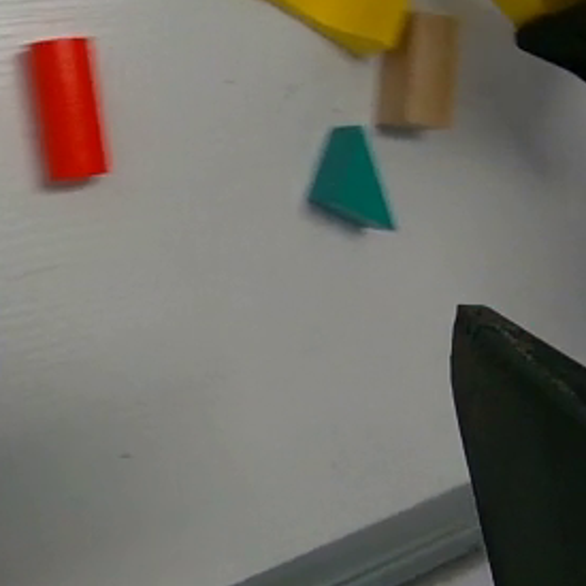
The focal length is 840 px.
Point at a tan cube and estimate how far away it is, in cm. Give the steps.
Location: (420, 69)
Edge pixels: (414, 126), (423, 14)
Span in pixels = sqrt((423 - 414)^2 + (126 - 14)^2) = 112 px
Actual span: about 5.0 cm
Distance from the camera = focal length * actual span / span in pixels = 840 * 5.0 / 112 = 37.5 cm
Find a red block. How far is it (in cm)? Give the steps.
Location: (60, 60)
Edge pixels: (58, 39), (78, 180)
Span in pixels = sqrt((78 - 58)^2 + (180 - 39)^2) = 142 px
Actual span: about 5.1 cm
Distance from the camera = focal length * actual span / span in pixels = 840 * 5.1 / 142 = 30.2 cm
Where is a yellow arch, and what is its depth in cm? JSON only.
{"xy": [363, 15], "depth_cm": 36.0}
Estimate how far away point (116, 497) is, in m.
0.34
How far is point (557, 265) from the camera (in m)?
0.45
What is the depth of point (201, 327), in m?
0.35
